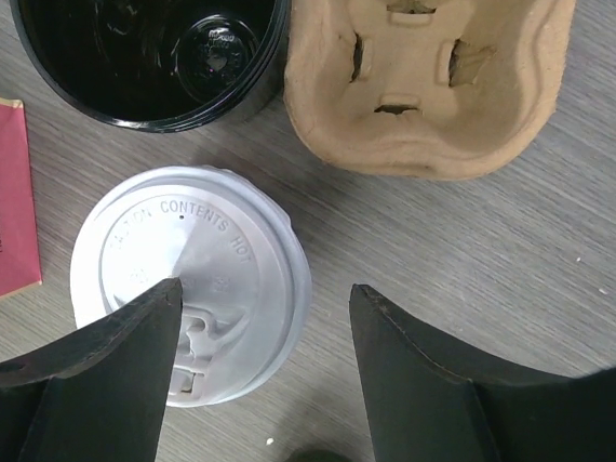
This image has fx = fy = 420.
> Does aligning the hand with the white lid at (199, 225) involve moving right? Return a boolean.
False
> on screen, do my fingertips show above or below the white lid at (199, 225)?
Below.
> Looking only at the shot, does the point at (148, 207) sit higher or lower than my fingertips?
Higher.
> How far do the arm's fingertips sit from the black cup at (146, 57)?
Approximately 13.0 cm.
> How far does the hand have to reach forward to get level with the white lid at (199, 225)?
Approximately 1.4 cm.
